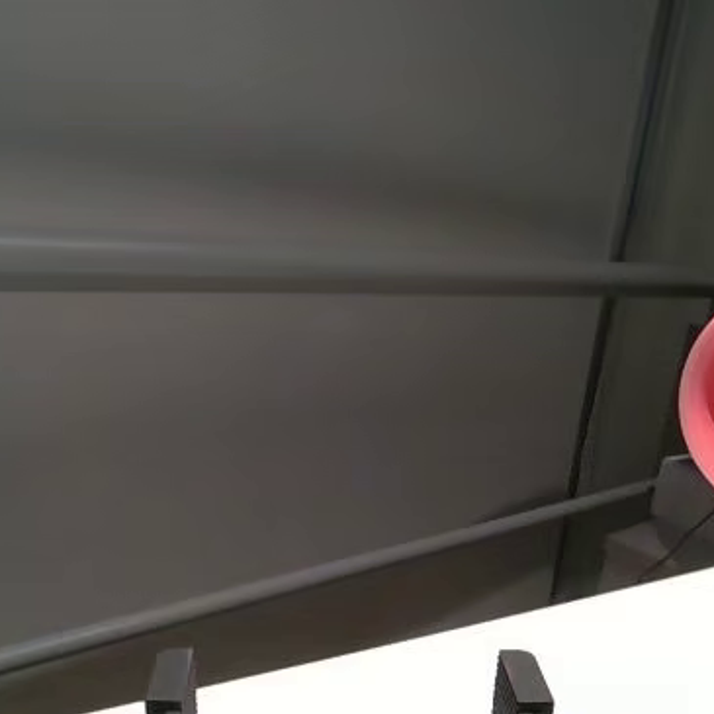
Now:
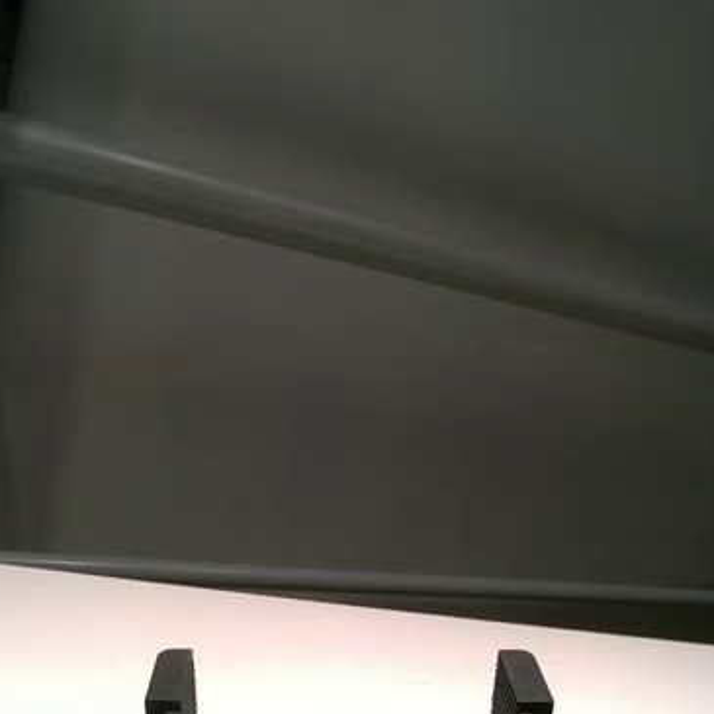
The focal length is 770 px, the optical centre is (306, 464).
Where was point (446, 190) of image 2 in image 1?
[208, 176]
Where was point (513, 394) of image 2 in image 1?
[322, 367]
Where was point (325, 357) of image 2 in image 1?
[120, 377]
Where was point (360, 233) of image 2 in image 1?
[123, 259]
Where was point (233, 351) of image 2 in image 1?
[16, 395]
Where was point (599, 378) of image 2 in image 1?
[400, 331]
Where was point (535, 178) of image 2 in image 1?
[295, 146]
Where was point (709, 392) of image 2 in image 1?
[502, 320]
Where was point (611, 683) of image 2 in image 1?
[478, 690]
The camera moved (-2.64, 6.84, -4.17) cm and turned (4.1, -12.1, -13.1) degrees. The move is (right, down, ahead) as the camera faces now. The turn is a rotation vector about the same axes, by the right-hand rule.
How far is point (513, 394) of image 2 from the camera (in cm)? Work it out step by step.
In image 1: (322, 367)
Lens distortion: small
Without the rotation = (322, 367) rotated by (-4.1, 12.1, 13.1) degrees = (502, 445)
Parallax in y = 445 - 394 = 51 px
Pixels from centre = 445 - 464 = -19 px
Depth = (focal length · move down - pixels from centre · move ahead) / parallax = (770 · 6.84 - (-19) · (-4.17)) / 51 = (5266.8 - 79.23) / 51 = 5187.57 / 51 = 101.7 cm
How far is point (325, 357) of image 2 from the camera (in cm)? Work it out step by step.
In image 1: (120, 377)
Lens distortion: small
Without the rotation = (120, 377) rotated by (-4.1, 12.1, 13.1) degrees = (303, 413)
Parallax in y = 413 - 357 = 56 px
Pixels from centre = 413 - 464 = -51 px
Depth = (focal length · move down - pixels from centre · move ahead) / parallax = (770 · 6.84 - (-51) · (-4.17)) / 56 = (5266.8 - 212.67) / 56 = 5054.13 / 56 = 90.3 cm
